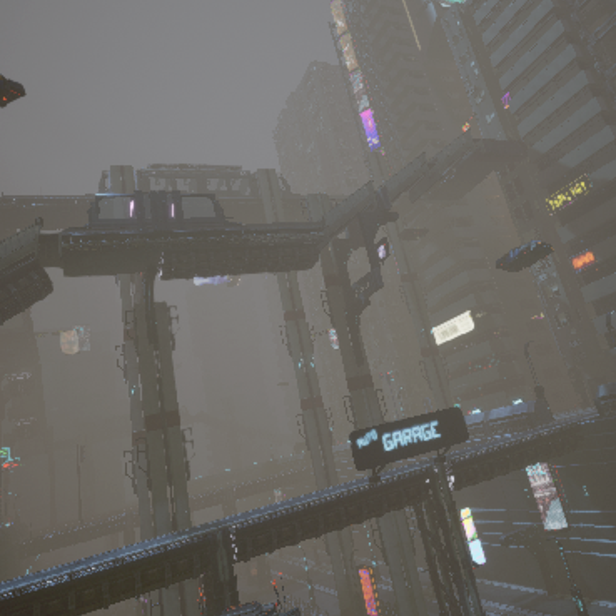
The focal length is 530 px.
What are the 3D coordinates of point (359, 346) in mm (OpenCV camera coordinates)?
(4511, 2875, 45092)

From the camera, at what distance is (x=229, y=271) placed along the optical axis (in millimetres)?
40065

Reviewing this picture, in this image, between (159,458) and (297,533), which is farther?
(159,458)

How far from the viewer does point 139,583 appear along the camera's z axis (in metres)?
27.0

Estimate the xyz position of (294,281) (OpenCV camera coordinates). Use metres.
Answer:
(-1.20, -3.27, 57.76)

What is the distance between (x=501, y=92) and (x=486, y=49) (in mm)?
6241

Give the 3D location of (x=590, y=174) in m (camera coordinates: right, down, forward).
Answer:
(25.94, -12.36, 45.84)

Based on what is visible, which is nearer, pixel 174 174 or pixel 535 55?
pixel 535 55

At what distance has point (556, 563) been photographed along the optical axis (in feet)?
142

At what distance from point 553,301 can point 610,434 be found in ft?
63.3

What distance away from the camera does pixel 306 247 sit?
4159cm

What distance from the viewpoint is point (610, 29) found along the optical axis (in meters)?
42.6

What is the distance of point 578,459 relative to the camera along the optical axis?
39.8 meters

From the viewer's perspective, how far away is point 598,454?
38047mm

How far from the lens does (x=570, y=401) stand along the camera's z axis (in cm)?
6540

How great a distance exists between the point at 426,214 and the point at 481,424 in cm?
3355

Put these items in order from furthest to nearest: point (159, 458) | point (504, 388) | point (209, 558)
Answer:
point (504, 388) → point (159, 458) → point (209, 558)

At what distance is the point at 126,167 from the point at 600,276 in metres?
47.2

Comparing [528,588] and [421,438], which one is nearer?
[421,438]

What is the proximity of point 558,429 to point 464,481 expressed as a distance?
29.6ft

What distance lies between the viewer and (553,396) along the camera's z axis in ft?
213

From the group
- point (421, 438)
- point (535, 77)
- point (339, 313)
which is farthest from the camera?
point (535, 77)

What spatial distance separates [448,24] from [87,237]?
2058 inches
